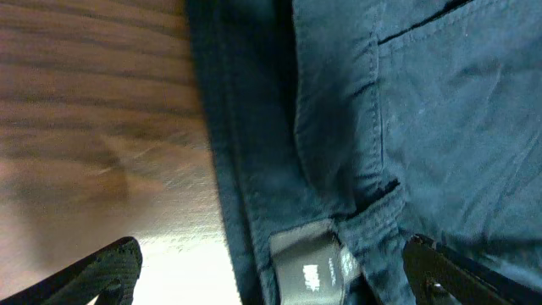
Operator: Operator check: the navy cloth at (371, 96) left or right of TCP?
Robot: Right.
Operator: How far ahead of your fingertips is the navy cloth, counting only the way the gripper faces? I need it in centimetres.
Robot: ~7.7 centimetres.
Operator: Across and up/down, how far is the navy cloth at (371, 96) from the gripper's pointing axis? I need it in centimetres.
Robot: 5.4 centimetres right, 3.4 centimetres up.
